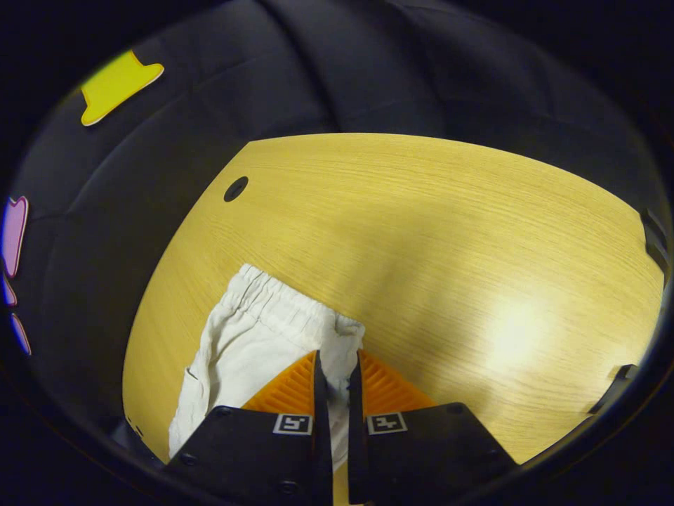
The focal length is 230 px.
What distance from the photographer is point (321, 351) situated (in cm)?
12.6

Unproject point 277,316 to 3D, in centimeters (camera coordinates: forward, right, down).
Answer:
(16.1, -4.5, 5.5)

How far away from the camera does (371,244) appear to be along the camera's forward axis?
168mm

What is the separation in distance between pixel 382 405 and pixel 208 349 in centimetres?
17.2

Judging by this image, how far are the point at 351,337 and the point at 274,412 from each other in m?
0.075

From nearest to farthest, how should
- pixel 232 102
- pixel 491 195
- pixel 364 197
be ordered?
1. pixel 491 195
2. pixel 364 197
3. pixel 232 102

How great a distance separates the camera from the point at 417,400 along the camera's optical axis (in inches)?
2.80

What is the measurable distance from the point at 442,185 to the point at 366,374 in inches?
6.45

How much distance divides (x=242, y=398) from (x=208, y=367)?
0.055m

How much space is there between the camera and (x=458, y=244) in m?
0.138

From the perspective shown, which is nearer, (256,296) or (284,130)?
(256,296)

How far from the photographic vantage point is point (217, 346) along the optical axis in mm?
170

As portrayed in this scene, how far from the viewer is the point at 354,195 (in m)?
0.199

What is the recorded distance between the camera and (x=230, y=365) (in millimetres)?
156

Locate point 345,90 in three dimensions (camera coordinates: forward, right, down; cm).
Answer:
(35.9, 1.9, -39.1)

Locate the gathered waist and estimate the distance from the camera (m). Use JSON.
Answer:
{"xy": [278, 299], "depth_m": 0.170}

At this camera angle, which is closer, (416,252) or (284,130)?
(416,252)

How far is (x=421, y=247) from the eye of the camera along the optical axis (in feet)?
0.489
